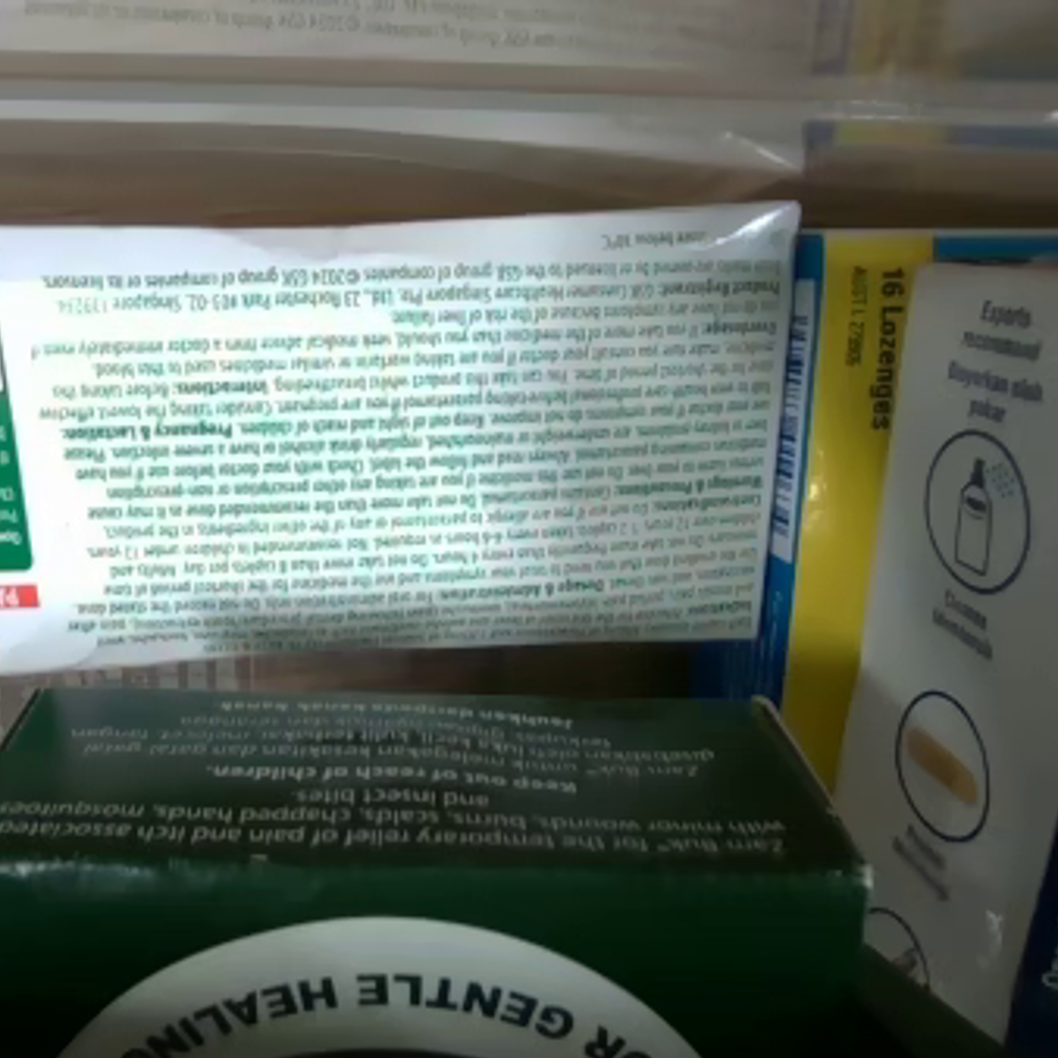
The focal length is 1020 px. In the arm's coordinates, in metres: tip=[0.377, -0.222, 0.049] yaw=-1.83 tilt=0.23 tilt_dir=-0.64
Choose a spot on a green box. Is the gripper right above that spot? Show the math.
Green box: at (374, 831)
Spot straight below the gripper: (391, 925)
Offset right in the image ≈ -0.004 m
Offset up in the image ≈ 0.022 m
Image right, in the arm's axes = (cos(yaw), sin(yaw)) = (cos(-1.83), sin(-1.83)) = (-0.256, -0.967)
Image up, in the arm's axes = (-sin(yaw), cos(yaw)) = (0.967, -0.256)
Move = offset right × image right + offset up × image up = -0.004 × (-0.256, -0.967) + 0.022 × (0.967, -0.256) = (0.022, -0.002) m
New position = tip + move = (0.377, -0.222) + (0.022, -0.002) = (0.399, -0.224) m
Distance to move = √(0.022² + (-0.002)²) = 0.022 m
Lined up (within 0.02 m)? 0.022 ≥ 0.02, so no
